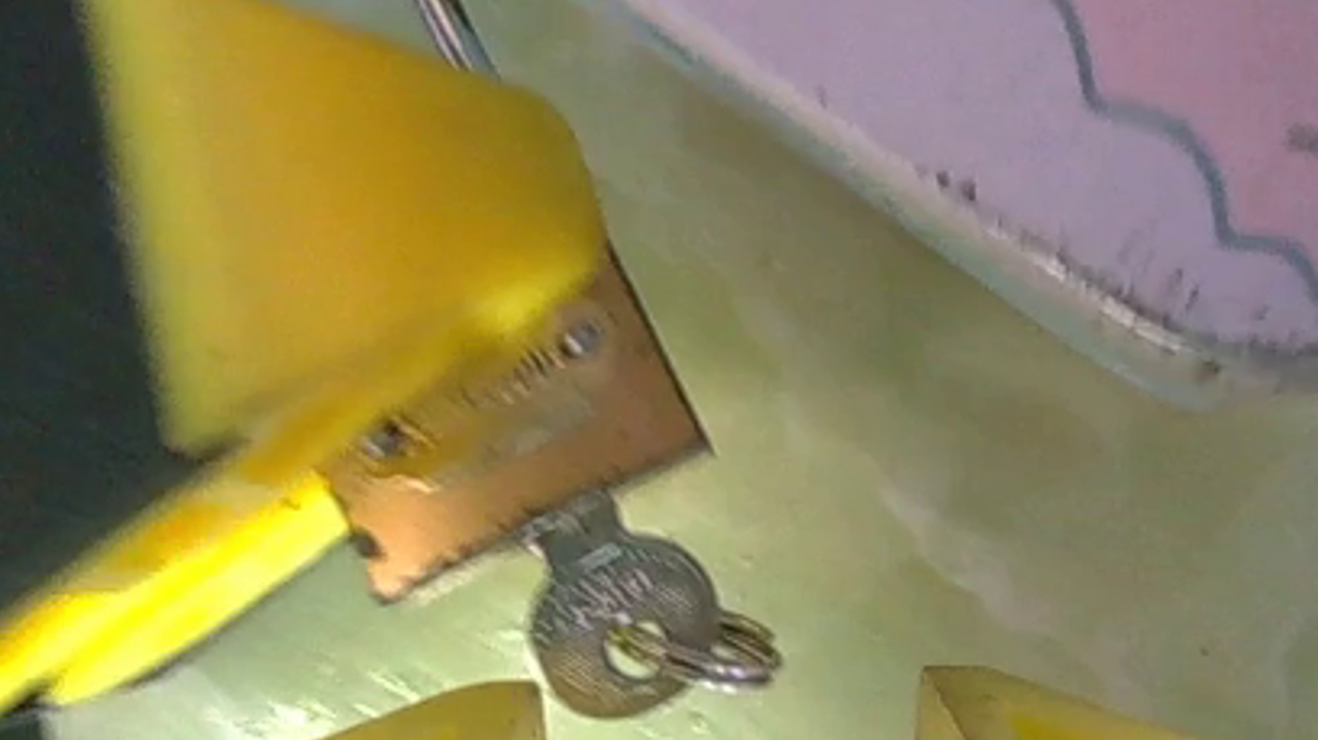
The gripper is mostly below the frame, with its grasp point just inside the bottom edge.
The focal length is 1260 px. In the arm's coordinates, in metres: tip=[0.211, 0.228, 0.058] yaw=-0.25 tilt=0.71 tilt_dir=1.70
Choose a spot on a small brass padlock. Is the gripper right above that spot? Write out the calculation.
Small brass padlock: pixel (534, 431)
Going straight down, the gripper lands at: (867, 658)
Error right in the picture ≈ -0.015 m
Error up in the picture ≈ 0.023 m
Picture right, in the arm's axes = (cos(yaw), sin(yaw)) = (cos(-0.25), sin(-0.25)) = (0.969, -0.247)
Picture up, in the arm's axes = (-sin(yaw), cos(yaw)) = (0.247, 0.969)
Move = error right · picture right + error up · picture up = -0.015 · (0.969, -0.247) + 0.023 · (0.247, 0.969) = (-0.009, 0.026) m
New position = tip + move = (0.211, 0.228) + (-0.009, 0.026) = (0.202, 0.254) m
Length of the move = √((-0.009)² + 0.026²) = 0.028 m
Lined up (within 0.02 m)? 0.028 ≥ 0.02, so no
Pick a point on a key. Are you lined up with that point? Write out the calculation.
Key: pixel (618, 618)
Going straight down, the gripper lands at: (867, 658)
Error right in the picture ≈ -0.012 m
Error up in the picture ≈ 0.007 m
Picture right, in the arm's axes = (cos(yaw), sin(yaw)) = (cos(-0.25), sin(-0.25)) = (0.969, -0.247)
Picture up, in the arm's axes = (-sin(yaw), cos(yaw)) = (0.247, 0.969)
Move = error right · picture right + error up · picture up = -0.012 · (0.969, -0.247) + 0.007 · (0.247, 0.969) = (-0.010, 0.010) m
New position = tip + move = (0.211, 0.228) + (-0.010, 0.010) = (0.201, 0.238) m
Length of the move = √((-0.010)² + 0.010²) = 0.014 m
Lined up (within 0.02 m)? 0.014 < 0.02, so yes
